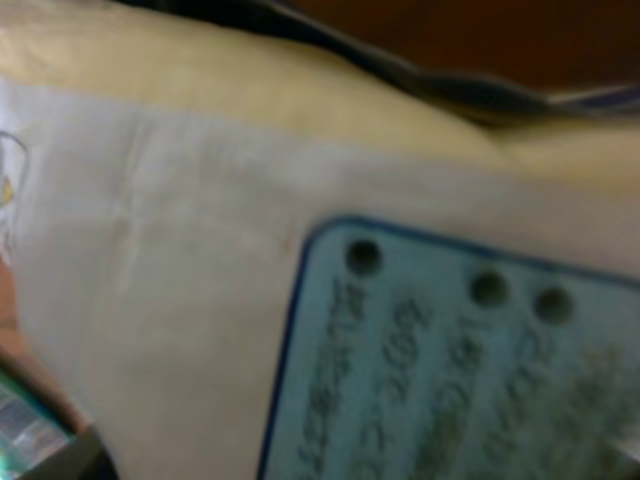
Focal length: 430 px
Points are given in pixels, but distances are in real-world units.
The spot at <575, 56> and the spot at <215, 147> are 5.7 cm apart.
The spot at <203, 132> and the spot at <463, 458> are 5.6 cm apart.
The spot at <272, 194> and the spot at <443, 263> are 2.4 cm apart.
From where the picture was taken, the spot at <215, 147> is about 6.0 cm away.
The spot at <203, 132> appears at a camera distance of 6.0 cm.
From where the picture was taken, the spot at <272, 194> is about 5.9 cm away.
